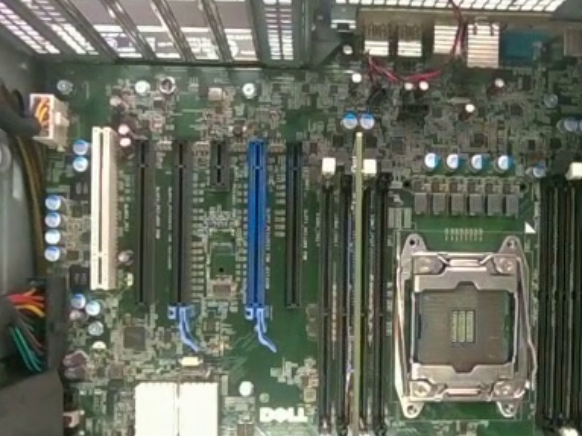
<question>What's the distance from my viewpoint to the surface at (x=104, y=351) in cm? Round it.</question>
<answer>33</answer>
<question>Can you tell how far the surface at (x=506, y=382) is from the camera in cm? Round it.</question>
<answer>32</answer>
<question>The surface at (x=207, y=192) vs the surface at (x=14, y=398): is the first one nearer the camera? True or false?</question>
<answer>false</answer>
<question>Can you tell how far the surface at (x=180, y=331) is from the camera in cm? Round it.</question>
<answer>33</answer>
<question>For the surface at (x=439, y=248) and the surface at (x=256, y=25), whose distance to the camera is larger?</question>
<answer>surface at (x=439, y=248)</answer>
<question>Calculate the distance from the surface at (x=256, y=25) to the surface at (x=506, y=382). [cm] Round it.</question>
<answer>23</answer>
